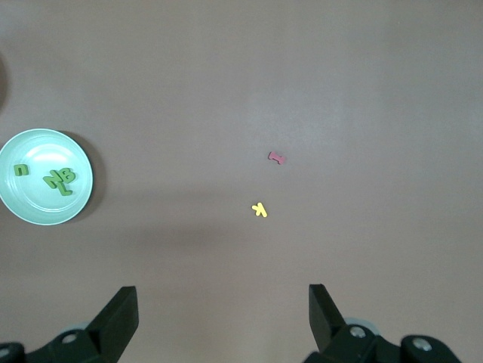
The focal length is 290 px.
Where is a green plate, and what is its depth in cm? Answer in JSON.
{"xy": [34, 198], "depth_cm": 58.4}
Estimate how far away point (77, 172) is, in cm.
57.8
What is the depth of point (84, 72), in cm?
56.2
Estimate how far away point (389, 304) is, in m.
0.621
